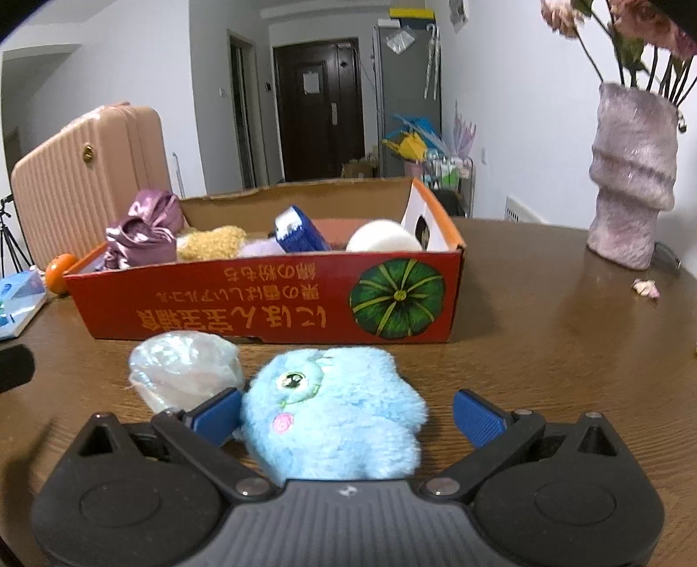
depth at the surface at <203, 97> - 2.077 metres.
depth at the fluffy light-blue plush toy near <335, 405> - 0.115 metres.
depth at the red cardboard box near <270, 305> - 0.206 metres.
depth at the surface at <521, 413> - 0.089 metres.
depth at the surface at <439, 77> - 2.120 metres.
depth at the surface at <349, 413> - 0.113 metres.
